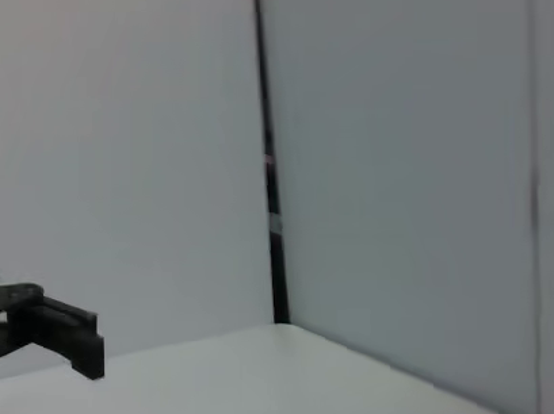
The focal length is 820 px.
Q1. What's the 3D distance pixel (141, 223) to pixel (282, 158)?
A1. 0.187 meters

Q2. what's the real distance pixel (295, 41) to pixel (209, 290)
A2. 0.300 meters

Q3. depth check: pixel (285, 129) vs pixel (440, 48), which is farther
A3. pixel (285, 129)

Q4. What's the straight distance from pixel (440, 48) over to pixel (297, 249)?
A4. 0.346 meters

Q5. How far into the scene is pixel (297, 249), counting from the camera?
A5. 0.977 meters

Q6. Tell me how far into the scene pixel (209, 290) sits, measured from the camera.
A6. 0.961 meters

